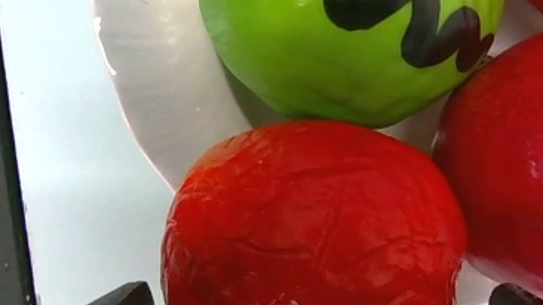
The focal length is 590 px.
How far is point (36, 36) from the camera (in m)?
0.194
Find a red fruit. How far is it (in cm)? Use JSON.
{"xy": [310, 261], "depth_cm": 12.2}
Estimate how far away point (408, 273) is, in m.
0.127
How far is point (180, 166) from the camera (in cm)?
17.6
